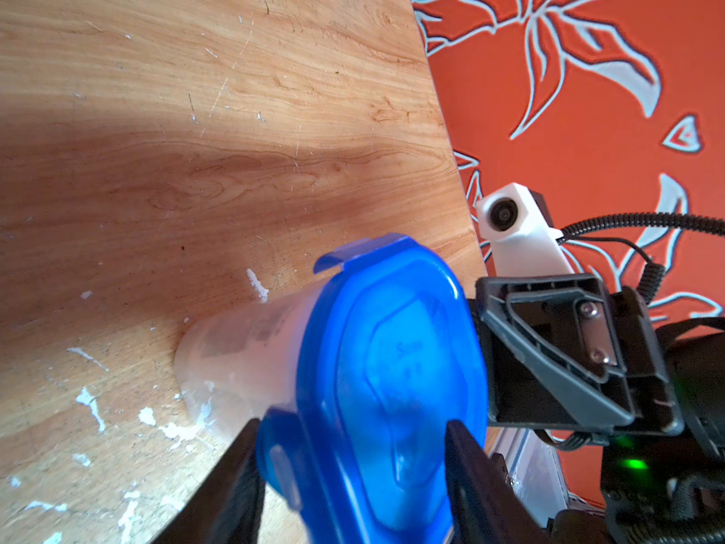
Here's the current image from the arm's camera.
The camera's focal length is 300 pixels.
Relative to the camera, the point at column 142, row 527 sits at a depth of 6.1 inches.
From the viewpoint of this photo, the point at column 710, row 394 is 5.5 inches away.
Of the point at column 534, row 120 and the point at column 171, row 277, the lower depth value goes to the point at column 171, row 277.
